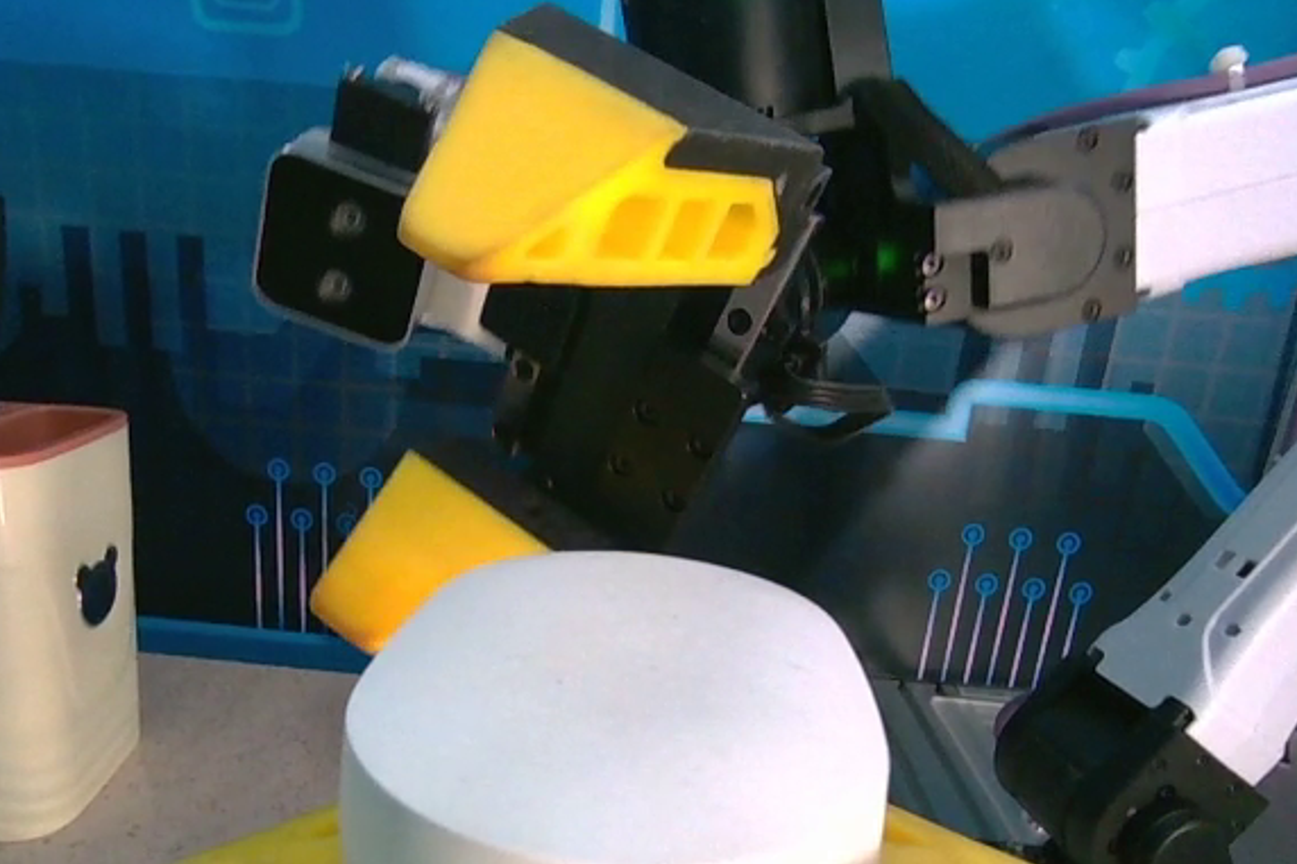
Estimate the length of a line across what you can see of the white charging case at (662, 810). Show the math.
Actual size ≈ 3.7 cm
Edge pixels: (341, 810), (885, 810)
Size in the image = 885 - 341 = 544 px
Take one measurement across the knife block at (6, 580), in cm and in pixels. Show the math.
Actual size ≈ 22.7 cm
Edge pixels: (6, 404), (6, 840)
Size in the image = 840 - 404 = 436 px
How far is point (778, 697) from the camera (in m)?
0.07
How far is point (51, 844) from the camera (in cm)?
44.7
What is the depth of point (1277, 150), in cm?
26.9
